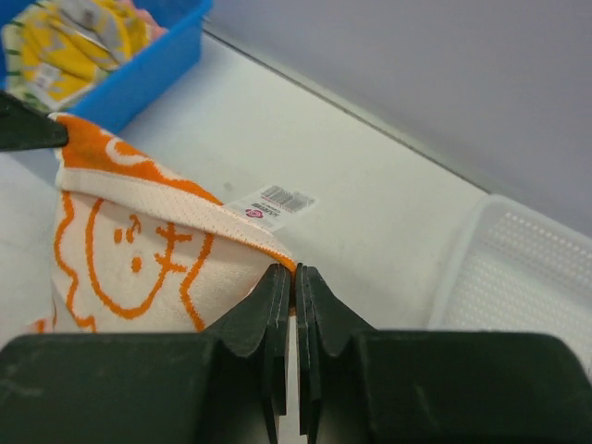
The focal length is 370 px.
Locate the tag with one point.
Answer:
[273,205]

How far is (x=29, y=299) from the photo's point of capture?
0.505m

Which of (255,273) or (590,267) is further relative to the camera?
(590,267)

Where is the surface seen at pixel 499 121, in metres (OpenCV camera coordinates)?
(0.326, -0.158, 0.573)

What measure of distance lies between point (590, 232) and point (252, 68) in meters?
0.688

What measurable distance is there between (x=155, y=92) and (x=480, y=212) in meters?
0.573

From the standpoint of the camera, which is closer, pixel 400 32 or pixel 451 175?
pixel 400 32

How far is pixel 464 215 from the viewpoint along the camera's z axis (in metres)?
0.615

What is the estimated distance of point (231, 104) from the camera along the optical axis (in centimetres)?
66.7

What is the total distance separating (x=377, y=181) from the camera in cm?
62.8

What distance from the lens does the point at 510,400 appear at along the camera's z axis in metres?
0.029

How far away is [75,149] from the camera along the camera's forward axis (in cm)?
24.4

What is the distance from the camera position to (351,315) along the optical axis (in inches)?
3.46

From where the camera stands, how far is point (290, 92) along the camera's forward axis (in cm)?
69.1

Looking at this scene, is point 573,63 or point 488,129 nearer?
point 573,63

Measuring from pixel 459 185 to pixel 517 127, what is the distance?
127mm

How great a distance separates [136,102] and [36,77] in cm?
18.9

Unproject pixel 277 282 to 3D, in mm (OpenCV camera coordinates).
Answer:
(-5, 20, 115)
